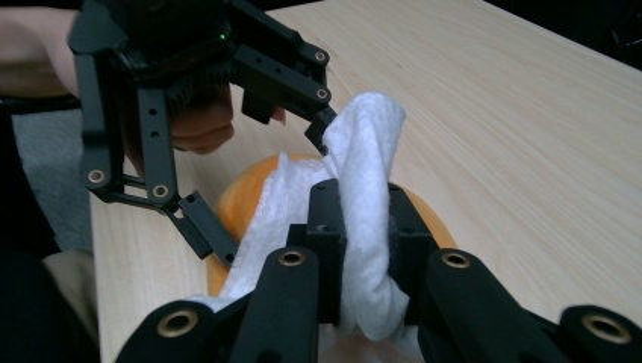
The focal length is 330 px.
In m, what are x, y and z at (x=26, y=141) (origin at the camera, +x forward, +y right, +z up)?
(1.266, -1.139, 0.155)

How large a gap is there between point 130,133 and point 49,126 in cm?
156.1

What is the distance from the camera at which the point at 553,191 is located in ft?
0.88

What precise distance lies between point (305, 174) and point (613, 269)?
23.5cm

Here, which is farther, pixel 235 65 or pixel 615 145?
pixel 615 145

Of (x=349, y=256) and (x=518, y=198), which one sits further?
(x=518, y=198)

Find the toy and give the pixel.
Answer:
[243,197]

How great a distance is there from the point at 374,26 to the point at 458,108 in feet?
0.68

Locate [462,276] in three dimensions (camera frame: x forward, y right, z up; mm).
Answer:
(64, 28, -18)

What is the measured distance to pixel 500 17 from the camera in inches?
19.65

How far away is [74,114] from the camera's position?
137.9cm

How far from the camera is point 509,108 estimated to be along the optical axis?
344mm

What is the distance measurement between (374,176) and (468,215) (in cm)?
19.3

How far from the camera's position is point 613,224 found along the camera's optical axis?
24.6 cm

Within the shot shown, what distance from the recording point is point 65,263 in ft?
1.01

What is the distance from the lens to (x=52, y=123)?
1.34 metres

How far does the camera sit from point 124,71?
0.14 metres

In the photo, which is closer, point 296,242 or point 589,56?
point 296,242

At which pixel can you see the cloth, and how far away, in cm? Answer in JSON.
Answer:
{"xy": [367, 144], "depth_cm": 9.2}
